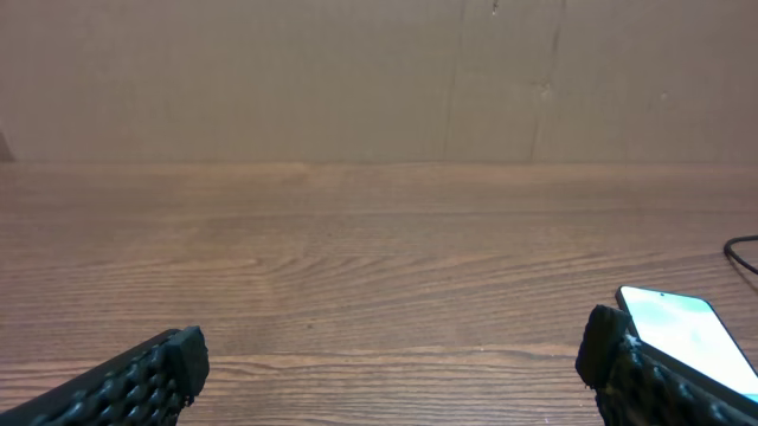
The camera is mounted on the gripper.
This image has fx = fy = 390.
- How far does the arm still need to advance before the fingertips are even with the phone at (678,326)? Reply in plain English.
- In the gripper's forward direction, the gap from the tips to the phone at (678,326) measures 17.6 centimeters.
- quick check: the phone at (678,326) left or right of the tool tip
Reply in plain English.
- To bring the tool in line with the phone at (678,326), nudge it right.
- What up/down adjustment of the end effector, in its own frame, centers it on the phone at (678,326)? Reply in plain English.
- The up/down move of the end effector in its own frame that lines it up with the phone at (678,326) is 15.3 centimeters down.
